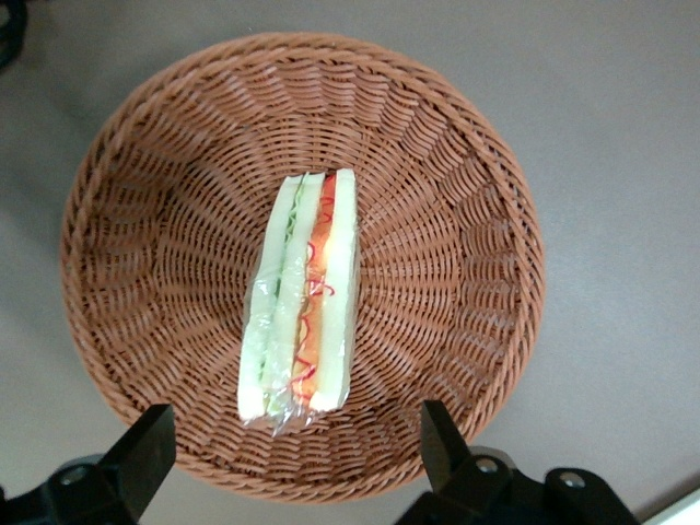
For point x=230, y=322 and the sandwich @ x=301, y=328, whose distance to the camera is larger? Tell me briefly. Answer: Point x=230, y=322, by depth.
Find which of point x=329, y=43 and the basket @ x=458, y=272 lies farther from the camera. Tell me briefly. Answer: The basket @ x=458, y=272 is deeper.
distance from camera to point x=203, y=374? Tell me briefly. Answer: It's roughly 31.2 cm from the lens.
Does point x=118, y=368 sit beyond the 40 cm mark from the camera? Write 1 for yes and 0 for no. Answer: 0
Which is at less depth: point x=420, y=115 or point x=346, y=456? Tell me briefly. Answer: Going with point x=420, y=115.
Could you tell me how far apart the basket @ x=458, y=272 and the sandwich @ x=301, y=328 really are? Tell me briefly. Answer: Just about 13.6 cm.
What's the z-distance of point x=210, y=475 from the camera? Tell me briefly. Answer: That's 28.1 cm.
